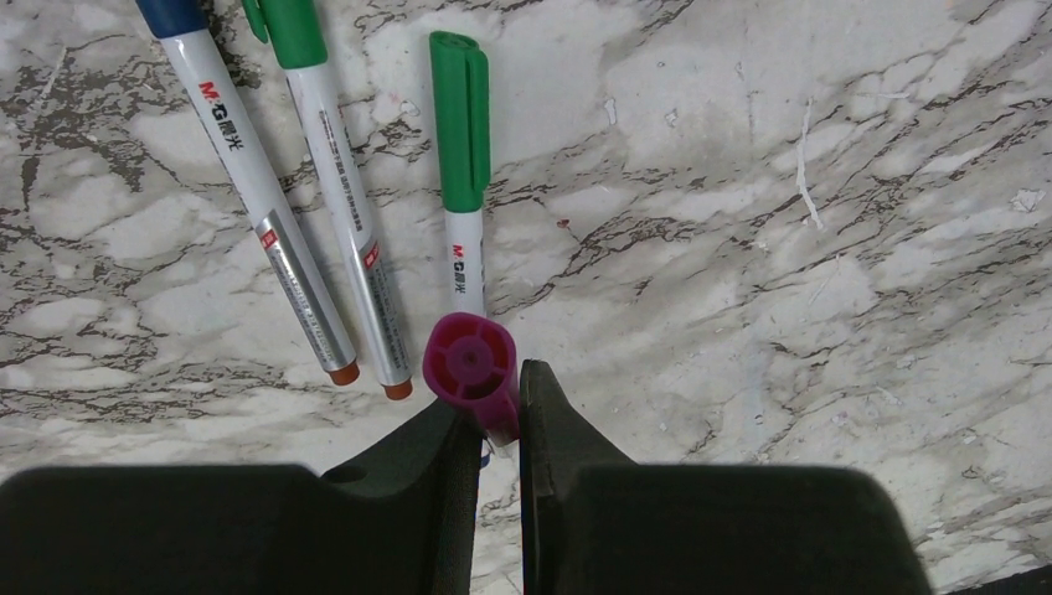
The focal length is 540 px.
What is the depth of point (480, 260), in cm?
15.0
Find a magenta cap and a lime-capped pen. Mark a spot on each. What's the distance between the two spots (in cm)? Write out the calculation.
Magenta cap: at (469, 356), depth ≈ 8.8 cm
Lime-capped pen: at (458, 61), depth ≈ 12.0 cm
Gap across the image ≈ 6.3 cm
Depth gap = 12.0 - 8.8 = 3.2 cm
Total distance = sqrt(gap across the image^2 + depth gap^2) = sqrt(6.3^2 + 3.2^2) = 7.1 cm
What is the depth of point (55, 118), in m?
0.125
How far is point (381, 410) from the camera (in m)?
0.186
